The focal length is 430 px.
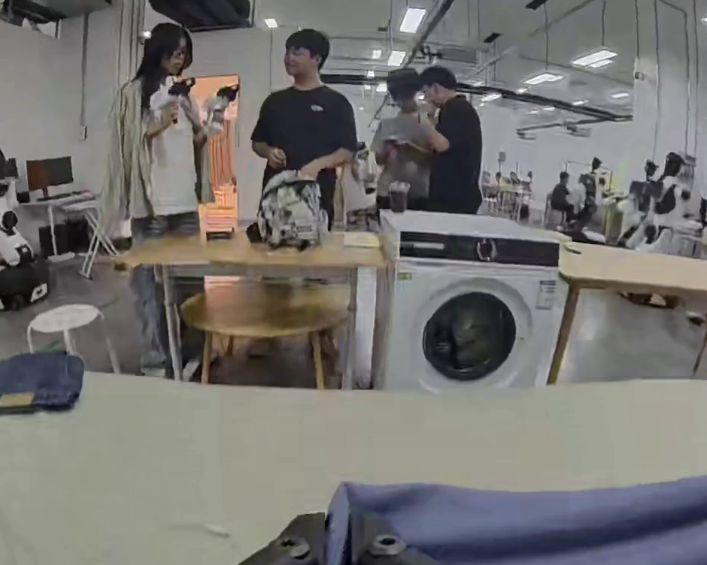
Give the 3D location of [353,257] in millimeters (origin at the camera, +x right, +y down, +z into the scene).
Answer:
(2, -87, 1468)

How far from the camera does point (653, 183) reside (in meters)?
3.782

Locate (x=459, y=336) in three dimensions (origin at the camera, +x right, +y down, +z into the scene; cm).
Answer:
(37.8, 18.7, 149.2)

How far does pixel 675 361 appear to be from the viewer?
258.2 cm

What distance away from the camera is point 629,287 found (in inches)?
55.56

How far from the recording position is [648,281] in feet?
4.662

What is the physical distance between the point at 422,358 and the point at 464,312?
22.0cm

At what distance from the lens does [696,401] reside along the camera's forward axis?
87.3 cm

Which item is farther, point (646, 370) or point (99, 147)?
point (99, 147)

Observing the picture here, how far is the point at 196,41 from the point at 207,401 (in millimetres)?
6336

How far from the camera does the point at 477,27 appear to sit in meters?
7.850

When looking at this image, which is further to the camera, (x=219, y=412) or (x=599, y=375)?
(x=599, y=375)

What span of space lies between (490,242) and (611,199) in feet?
19.162

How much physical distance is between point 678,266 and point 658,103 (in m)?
5.088

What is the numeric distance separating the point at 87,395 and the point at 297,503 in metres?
0.540

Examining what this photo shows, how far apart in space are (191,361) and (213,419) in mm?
1329

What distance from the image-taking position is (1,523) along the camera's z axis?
40.6 centimetres

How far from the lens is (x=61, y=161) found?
440.7 cm

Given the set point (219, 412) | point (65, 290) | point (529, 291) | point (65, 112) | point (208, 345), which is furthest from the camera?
point (65, 112)

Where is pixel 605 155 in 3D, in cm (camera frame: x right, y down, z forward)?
(429.9, -225.3, 641.1)

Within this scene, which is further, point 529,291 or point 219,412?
point 529,291

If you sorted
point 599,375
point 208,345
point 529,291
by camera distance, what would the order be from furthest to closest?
point 599,375, point 208,345, point 529,291

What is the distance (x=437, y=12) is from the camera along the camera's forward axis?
5.976 meters
